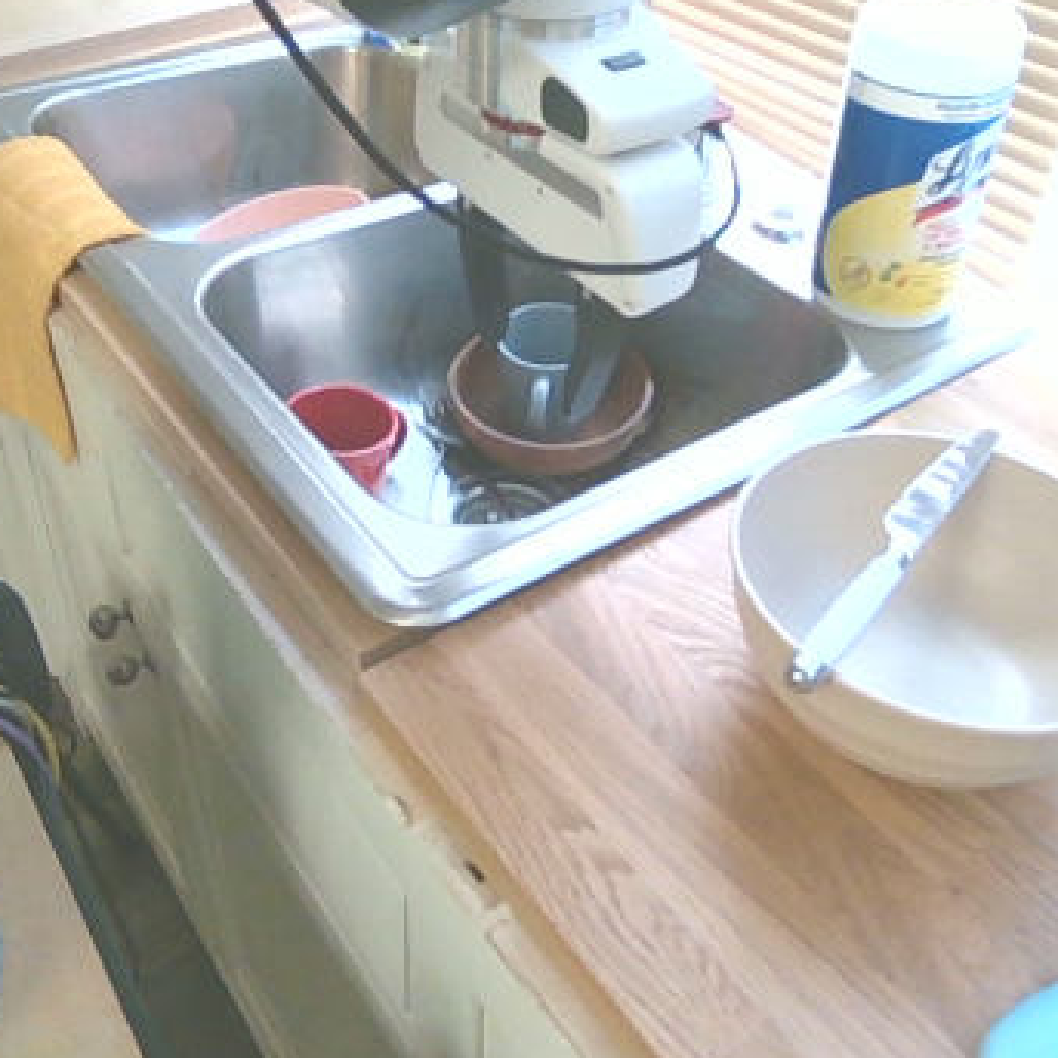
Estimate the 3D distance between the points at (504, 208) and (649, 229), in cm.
11.3
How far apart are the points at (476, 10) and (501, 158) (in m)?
0.14
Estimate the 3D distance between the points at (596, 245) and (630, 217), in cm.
3.9
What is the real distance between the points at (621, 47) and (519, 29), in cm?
4.6
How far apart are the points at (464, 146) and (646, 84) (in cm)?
14.2
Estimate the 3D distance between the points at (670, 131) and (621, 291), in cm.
7.7
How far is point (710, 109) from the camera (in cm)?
53.2
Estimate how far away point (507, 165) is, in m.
0.61
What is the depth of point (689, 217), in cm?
54.2
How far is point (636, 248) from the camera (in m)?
0.54
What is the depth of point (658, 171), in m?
0.53
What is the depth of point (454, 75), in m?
0.62
